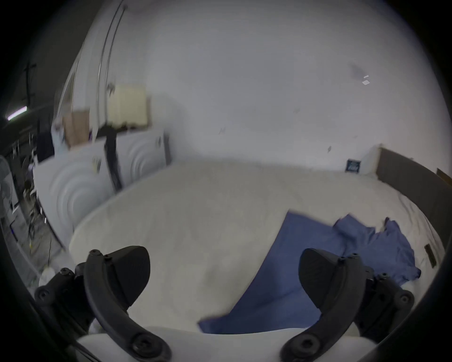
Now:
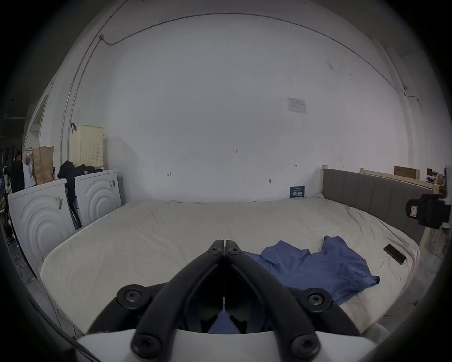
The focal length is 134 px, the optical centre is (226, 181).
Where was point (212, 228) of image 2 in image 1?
[277, 190]
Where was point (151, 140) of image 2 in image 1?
[201, 96]
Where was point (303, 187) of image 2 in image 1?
[359, 163]
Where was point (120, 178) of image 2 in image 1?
[166, 136]
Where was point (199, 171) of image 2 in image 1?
[256, 130]
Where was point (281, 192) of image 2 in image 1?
[337, 163]
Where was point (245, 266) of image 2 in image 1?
on the gripper
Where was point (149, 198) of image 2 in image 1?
[198, 156]
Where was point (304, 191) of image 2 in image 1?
[360, 167]
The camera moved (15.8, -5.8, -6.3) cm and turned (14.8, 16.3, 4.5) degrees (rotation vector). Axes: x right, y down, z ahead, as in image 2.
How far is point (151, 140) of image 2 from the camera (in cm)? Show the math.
Match in image 1: (201, 96)
Lens distortion: too large to triangulate
Estimated depth ≈ 118.0 cm
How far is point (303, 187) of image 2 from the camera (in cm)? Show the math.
Match in image 1: (359, 163)
Lens distortion: too large to triangulate
Estimated depth ≈ 125.0 cm
